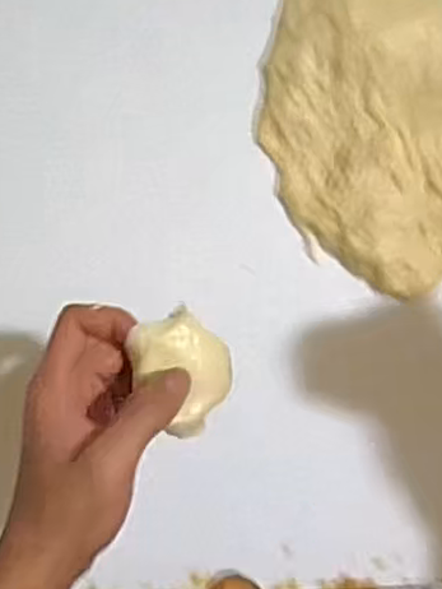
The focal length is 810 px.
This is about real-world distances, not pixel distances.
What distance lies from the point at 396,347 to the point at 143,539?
235mm

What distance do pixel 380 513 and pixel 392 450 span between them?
0.147 ft

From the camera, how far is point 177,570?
0.612 metres

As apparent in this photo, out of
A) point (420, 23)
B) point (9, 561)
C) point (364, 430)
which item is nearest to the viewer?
point (9, 561)

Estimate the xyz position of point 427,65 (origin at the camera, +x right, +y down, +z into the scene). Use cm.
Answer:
(14.6, -16.2, 57.1)

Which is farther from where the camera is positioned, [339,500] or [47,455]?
[339,500]

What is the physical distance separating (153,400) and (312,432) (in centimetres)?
24.8

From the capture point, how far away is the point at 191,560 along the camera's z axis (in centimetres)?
61.4

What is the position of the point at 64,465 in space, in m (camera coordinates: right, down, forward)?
(-0.076, 0.083, 0.397)

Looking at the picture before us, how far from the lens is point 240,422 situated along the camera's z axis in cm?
63.2

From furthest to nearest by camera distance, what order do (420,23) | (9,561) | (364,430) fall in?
(364,430)
(420,23)
(9,561)

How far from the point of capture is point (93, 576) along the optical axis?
23.75 inches

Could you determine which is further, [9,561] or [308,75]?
[308,75]

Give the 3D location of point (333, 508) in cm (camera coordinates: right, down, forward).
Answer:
(8.0, 15.4, 61.2)

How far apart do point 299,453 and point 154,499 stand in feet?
0.375

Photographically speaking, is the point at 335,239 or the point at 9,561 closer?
the point at 9,561

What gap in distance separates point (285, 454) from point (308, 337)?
89mm

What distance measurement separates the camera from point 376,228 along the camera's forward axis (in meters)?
0.578

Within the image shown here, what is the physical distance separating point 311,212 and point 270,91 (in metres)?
0.094

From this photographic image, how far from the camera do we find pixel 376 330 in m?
0.615

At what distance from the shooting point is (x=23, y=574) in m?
0.394

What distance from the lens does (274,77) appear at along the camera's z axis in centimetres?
58.3

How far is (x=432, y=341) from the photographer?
23.83 inches
